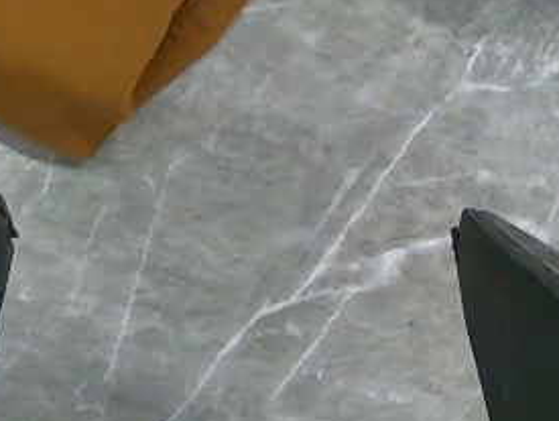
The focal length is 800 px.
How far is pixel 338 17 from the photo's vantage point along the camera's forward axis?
0.364 meters

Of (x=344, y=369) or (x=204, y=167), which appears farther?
(x=344, y=369)

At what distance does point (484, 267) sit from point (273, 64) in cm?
23.5

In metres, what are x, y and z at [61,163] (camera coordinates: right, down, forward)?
(-0.088, -0.019, 0.319)

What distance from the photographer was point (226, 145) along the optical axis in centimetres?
34.4

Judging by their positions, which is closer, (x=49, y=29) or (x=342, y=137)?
(x=49, y=29)

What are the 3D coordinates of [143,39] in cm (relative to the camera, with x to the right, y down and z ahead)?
(-4.4, -5.5, 25.1)

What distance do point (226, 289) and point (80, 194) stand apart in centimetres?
7.4

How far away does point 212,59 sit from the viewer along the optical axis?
0.342 meters

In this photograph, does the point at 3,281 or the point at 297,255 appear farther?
the point at 297,255

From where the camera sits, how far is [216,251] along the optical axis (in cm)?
34.3

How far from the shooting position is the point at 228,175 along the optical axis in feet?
1.132

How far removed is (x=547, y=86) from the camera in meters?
0.408

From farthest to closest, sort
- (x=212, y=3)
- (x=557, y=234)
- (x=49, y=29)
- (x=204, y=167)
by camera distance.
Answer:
1. (x=557, y=234)
2. (x=204, y=167)
3. (x=212, y=3)
4. (x=49, y=29)

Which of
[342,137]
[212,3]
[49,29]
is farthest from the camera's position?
[342,137]

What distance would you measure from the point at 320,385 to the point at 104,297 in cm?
10.4

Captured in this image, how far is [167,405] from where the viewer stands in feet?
1.103

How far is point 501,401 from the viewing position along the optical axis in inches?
4.91

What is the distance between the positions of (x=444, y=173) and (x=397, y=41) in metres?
0.067

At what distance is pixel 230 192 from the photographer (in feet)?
1.133

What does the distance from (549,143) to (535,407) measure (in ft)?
1.059

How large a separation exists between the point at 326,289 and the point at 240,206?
0.055 meters

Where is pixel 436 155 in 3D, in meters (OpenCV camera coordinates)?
(0.075, -0.027, 0.383)
